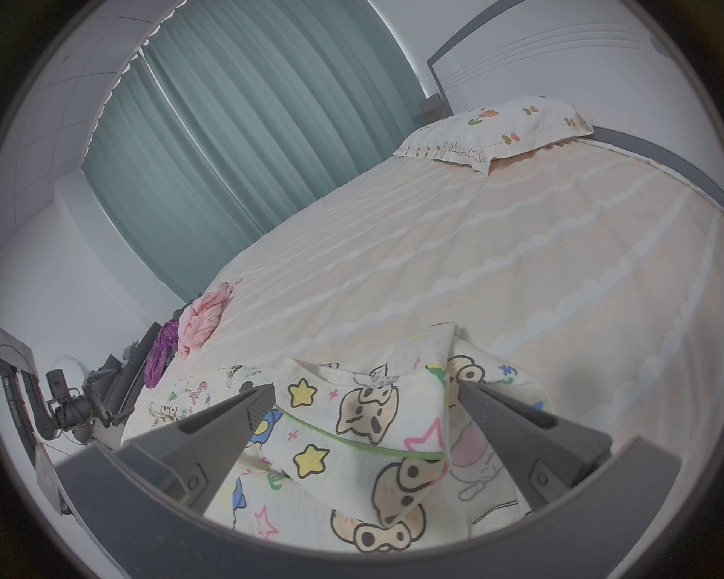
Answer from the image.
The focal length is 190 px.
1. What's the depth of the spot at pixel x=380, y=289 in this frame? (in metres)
roughly 0.222 metres
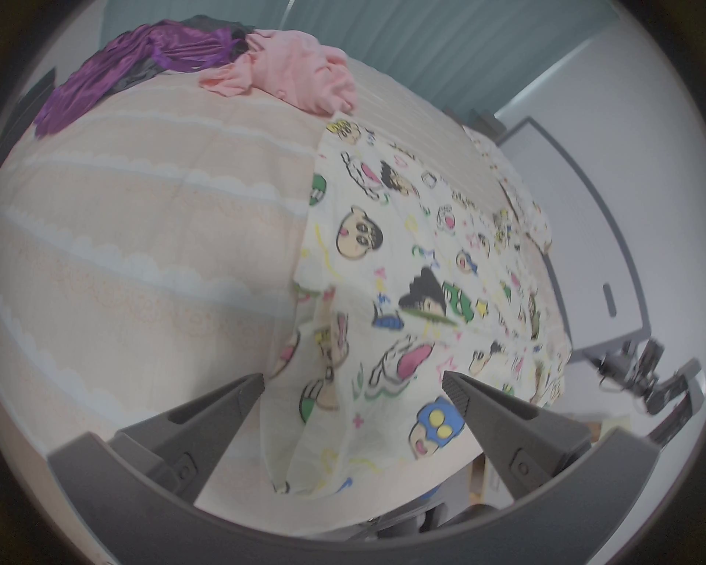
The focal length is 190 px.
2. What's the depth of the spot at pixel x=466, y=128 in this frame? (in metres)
roughly 0.794 metres
